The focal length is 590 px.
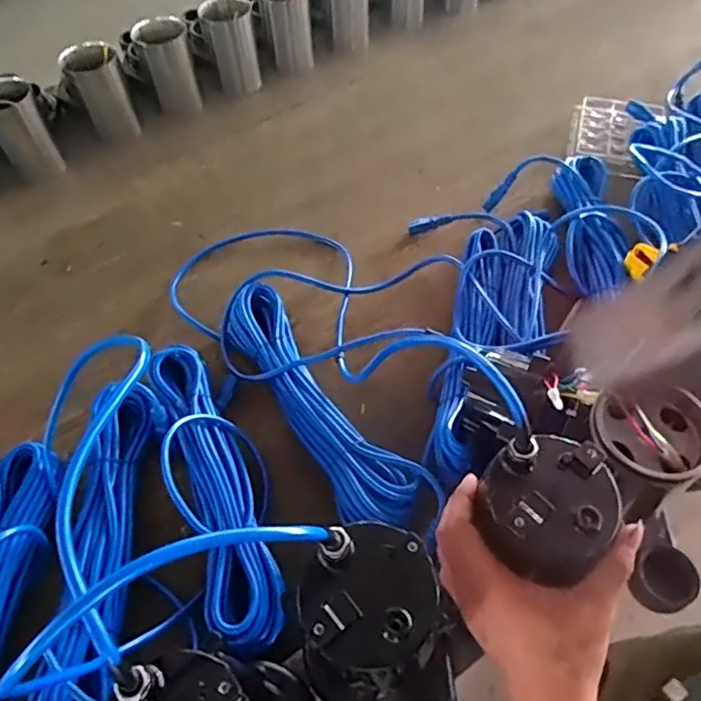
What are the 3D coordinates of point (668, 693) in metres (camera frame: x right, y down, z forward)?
(0.246, 0.266, 0.454)

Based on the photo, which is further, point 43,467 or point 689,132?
point 689,132

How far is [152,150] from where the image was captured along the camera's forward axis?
39.00 inches

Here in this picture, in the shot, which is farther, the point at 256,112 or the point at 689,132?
the point at 256,112

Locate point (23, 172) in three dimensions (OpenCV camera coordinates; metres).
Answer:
(-0.551, -0.300, 0.987)

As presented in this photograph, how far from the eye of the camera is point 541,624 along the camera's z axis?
1.185ft

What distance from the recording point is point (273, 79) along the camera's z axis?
1.118 m

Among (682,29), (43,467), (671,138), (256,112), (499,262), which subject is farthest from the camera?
(682,29)

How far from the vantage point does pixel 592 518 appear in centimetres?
36.3

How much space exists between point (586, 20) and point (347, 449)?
3.661 ft

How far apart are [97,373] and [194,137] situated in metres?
0.474

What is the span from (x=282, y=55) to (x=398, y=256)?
54.0cm

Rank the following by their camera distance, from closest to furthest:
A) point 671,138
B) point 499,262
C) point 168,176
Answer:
point 499,262 < point 671,138 < point 168,176

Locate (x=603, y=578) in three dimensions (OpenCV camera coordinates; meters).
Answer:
(0.158, 0.142, 0.366)

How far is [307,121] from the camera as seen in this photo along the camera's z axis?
3.419 feet

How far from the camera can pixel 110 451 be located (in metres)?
0.618

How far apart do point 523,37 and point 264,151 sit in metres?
0.663

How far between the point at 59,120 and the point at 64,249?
0.356 m

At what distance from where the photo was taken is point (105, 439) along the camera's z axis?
622 millimetres

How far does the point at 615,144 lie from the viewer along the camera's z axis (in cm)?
93.4

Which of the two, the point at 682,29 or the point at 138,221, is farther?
the point at 682,29

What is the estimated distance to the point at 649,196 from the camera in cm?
77.4

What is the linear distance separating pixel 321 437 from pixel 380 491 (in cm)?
8.8
